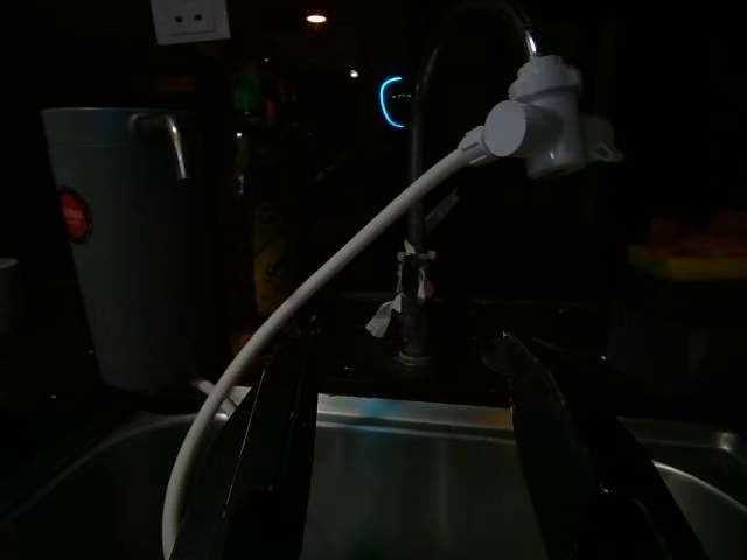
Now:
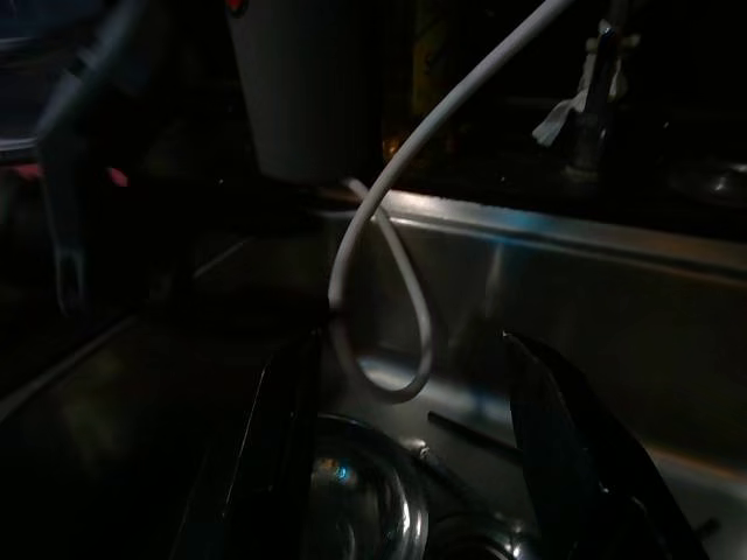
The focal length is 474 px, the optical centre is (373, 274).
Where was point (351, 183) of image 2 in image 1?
[200, 384]
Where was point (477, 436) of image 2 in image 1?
out of view
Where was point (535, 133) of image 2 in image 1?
[368, 327]
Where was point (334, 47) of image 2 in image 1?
[178, 264]
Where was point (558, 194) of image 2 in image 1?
[394, 379]
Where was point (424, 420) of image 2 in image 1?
out of view
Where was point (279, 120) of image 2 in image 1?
[122, 331]
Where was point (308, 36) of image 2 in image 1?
[152, 257]
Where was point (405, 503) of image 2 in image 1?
out of view
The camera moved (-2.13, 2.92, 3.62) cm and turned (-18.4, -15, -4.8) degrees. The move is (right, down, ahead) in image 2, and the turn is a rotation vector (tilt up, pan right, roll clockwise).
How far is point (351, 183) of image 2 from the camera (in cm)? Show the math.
In image 1: (200, 384)
Lens distortion: small
Without the rotation = (200, 384) rotated by (18.4, 15, 4.8) degrees = (332, 219)
Parallax in y = 219 - 183 = 36 px
Pixels from centre = 219 - 274 = -55 px
Depth = (focal length * move down - pixels from centre * move ahead) / parallax = (474 * 2.92 - (-55) * 3.62) / 36 = (1384.08 - (-199.1)) / 36 = 1583.18 / 36 = 44.0 cm
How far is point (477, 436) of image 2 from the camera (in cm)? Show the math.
In image 1: out of view, so can't triangulate
Depth by eye: about 45.0 cm
